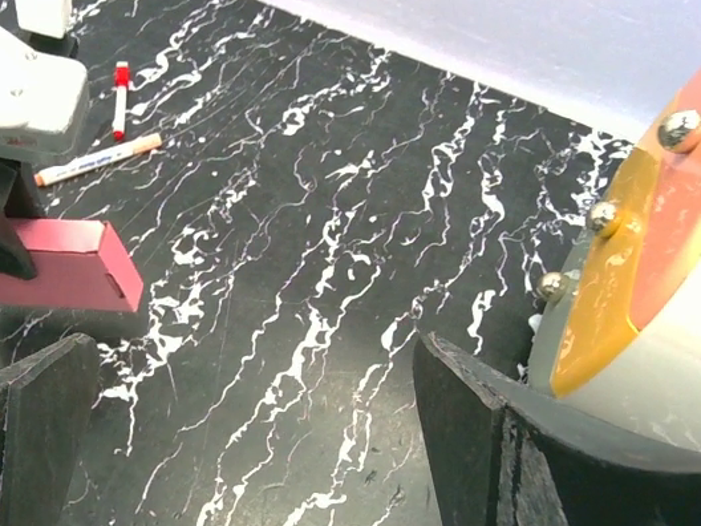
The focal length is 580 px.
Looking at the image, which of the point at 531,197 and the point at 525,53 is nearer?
the point at 531,197

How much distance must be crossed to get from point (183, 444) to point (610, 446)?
0.36 metres

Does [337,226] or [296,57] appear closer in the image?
[337,226]

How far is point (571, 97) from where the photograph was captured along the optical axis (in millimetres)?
673

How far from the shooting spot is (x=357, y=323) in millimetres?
465

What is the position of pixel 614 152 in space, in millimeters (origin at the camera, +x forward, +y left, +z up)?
(646, -275, 117)

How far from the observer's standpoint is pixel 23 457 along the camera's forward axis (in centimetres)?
9.7

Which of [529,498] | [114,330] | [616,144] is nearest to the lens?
[529,498]

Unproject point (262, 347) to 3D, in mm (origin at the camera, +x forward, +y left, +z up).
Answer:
(439, 69, -65)

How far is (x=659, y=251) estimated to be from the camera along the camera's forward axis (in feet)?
0.96

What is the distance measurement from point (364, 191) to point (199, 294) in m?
0.19

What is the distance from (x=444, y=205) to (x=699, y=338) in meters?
0.31

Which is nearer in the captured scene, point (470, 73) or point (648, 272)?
point (648, 272)

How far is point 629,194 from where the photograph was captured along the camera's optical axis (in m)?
0.39

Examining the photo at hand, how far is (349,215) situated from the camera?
533mm

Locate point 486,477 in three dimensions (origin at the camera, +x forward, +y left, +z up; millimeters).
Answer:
(101, -23, -37)

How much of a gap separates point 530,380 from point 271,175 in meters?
0.29

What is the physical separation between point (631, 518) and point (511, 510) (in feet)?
0.10

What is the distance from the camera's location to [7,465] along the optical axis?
0.298 feet

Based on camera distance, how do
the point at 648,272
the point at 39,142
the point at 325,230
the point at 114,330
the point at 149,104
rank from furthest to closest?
the point at 149,104 → the point at 325,230 → the point at 114,330 → the point at 648,272 → the point at 39,142

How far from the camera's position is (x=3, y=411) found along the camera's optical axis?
9.0 centimetres

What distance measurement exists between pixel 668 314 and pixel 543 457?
0.22 metres

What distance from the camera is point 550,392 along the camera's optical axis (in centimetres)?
35.3
